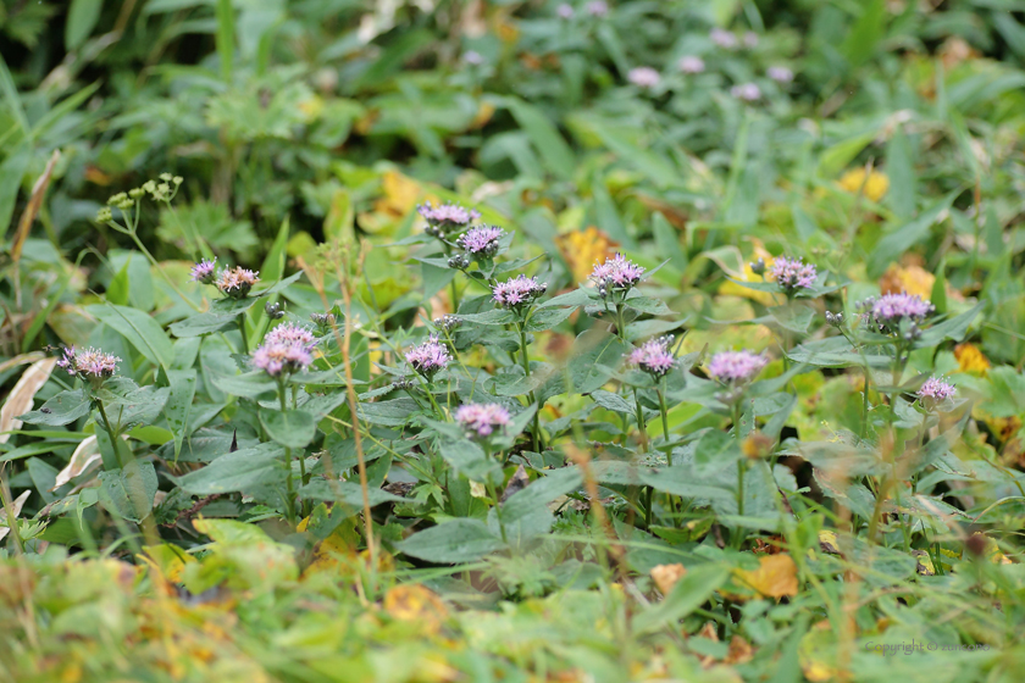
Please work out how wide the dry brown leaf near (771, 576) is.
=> around 1.0 in
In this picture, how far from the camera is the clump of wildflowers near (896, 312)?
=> around 26.7 in
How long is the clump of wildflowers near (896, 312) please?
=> around 1.8 in
